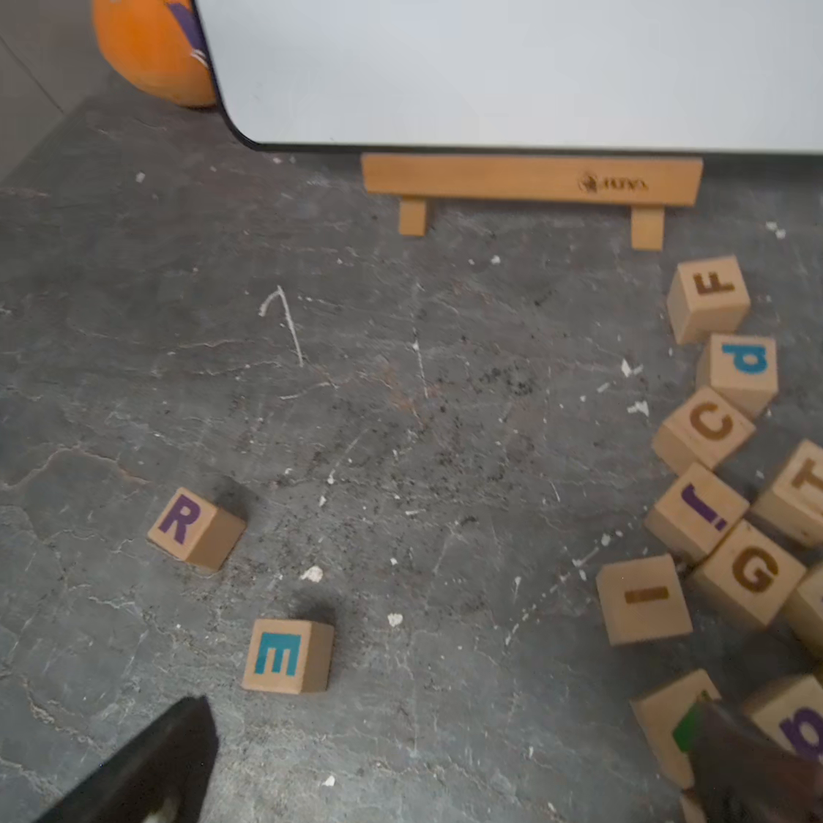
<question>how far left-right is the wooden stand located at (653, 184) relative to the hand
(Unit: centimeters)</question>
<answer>From here, 10.0 cm to the right.</answer>
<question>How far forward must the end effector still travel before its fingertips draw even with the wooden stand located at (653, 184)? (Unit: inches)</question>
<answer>8.9 in or so.</answer>
